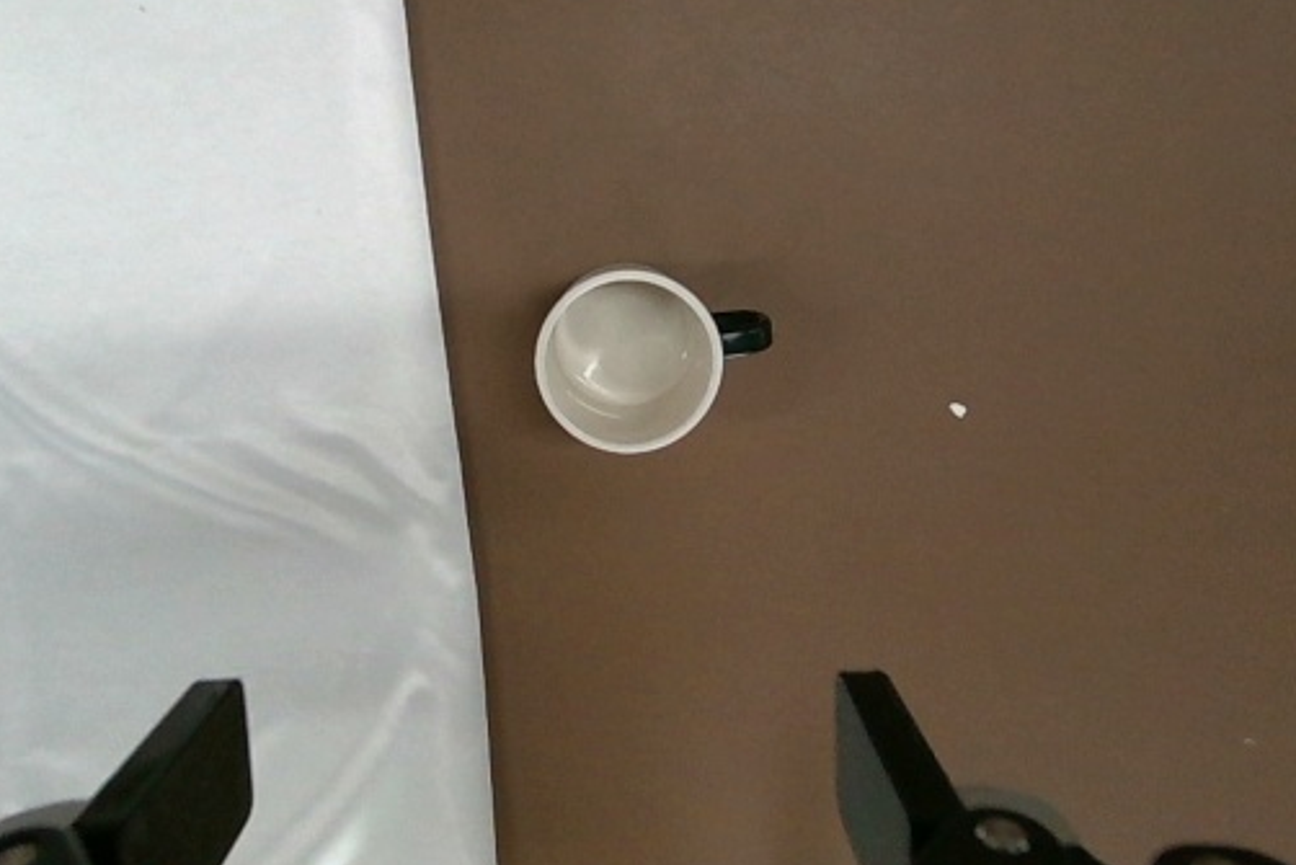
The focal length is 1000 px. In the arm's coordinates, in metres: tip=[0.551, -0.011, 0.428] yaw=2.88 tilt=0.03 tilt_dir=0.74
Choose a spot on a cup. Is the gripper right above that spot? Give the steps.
Cup: at (631, 347)
Going straight down, the gripper lands at: (597, 325)
Gap right in the image: about 0.019 m
Gap up in the image: about -0.014 m
Image right, in the arm's axes = (cos(yaw), sin(yaw)) = (cos(2.88), sin(2.88)) = (-0.966, 0.259)
Image up, in the arm's axes = (-sin(yaw), cos(yaw)) = (-0.259, -0.966)
Move = gap right * image right + gap up * image up = 0.019 * (-0.966, 0.259) + (-0.014) * (-0.259, -0.966) = (-0.015, 0.018) m
New position = tip + move = (0.551, -0.011) + (-0.015, 0.018) = (0.536, 0.007) m
Distance to move = sqrt((-0.015)^2 + 0.018^2) = 0.023 m
Lined up (within 0.02 m)? 0.023 >= 0.02, so no
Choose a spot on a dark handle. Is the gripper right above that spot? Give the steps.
Dark handle: at (744, 329)
Going straight down, the gripper lands at: (597, 325)
Gap right in the image: about 0.080 m
Gap up in the image: about 0.003 m
Image right, in the arm's axes = (cos(yaw), sin(yaw)) = (cos(2.88), sin(2.88)) = (-0.966, 0.259)
Image up, in the arm's axes = (-sin(yaw), cos(yaw)) = (-0.259, -0.966)
Move = gap right * image right + gap up * image up = 0.080 * (-0.966, 0.259) + 0.003 * (-0.259, -0.966) = (-0.078, 0.018) m
New position = tip + move = (0.551, -0.011) + (-0.078, 0.018) = (0.473, 0.007) m
Distance to move = sqrt((-0.078)^2 + 0.018^2) = 0.080 m
Lined up (within 0.02 m)? 0.080 >= 0.02, so no
